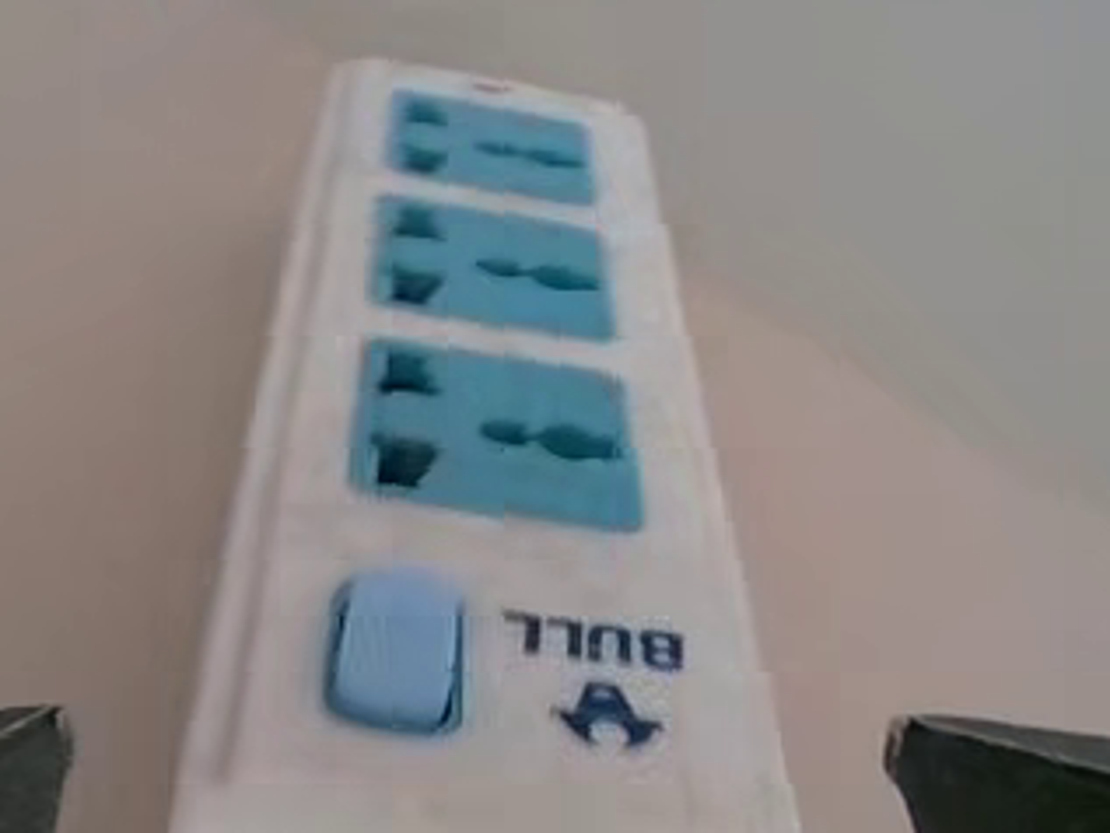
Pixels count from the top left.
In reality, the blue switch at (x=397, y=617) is 1.3cm wide.
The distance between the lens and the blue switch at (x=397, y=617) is 13.4cm.
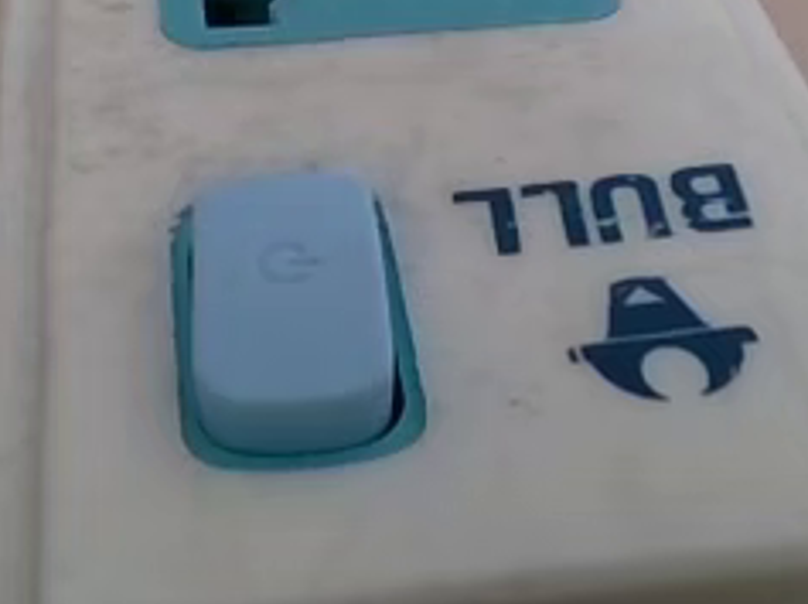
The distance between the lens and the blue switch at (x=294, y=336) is 6.7cm.
